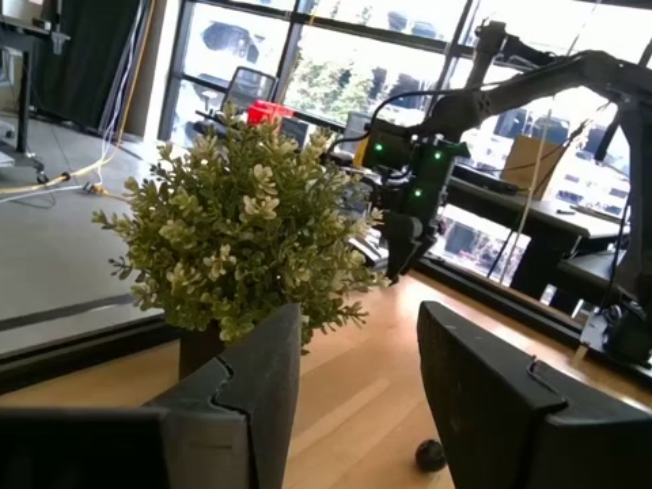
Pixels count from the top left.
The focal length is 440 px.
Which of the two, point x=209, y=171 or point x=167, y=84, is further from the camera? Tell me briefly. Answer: For point x=209, y=171 versus point x=167, y=84, the deeper object is point x=167, y=84.
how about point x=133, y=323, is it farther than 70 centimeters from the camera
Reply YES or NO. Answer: NO
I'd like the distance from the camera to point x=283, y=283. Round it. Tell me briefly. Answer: The range from the camera to point x=283, y=283 is 27 centimeters.
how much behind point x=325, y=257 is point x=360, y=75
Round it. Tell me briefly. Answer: The additional distance from the camera to point x=360, y=75, beyond point x=325, y=257, is 278 centimeters.
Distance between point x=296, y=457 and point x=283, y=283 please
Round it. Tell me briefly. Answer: The Euclidean distance from point x=296, y=457 to point x=283, y=283 measures 14 centimeters.
